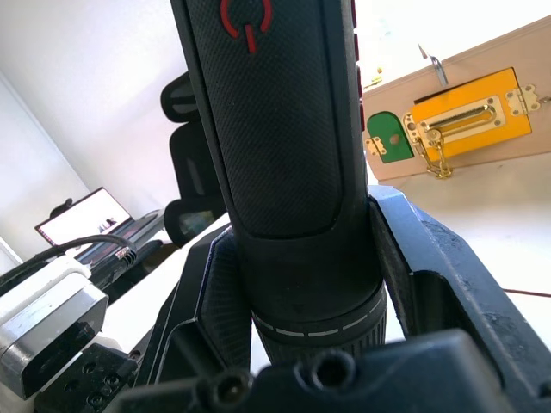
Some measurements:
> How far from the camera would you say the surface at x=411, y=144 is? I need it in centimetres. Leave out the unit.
38.3
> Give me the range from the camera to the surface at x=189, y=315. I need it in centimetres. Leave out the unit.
6.2
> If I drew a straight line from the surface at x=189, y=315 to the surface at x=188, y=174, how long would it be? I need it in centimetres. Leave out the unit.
112.6
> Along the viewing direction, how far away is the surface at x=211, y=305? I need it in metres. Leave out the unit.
0.066
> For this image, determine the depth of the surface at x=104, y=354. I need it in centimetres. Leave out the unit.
14.2
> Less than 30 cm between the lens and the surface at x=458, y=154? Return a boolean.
false
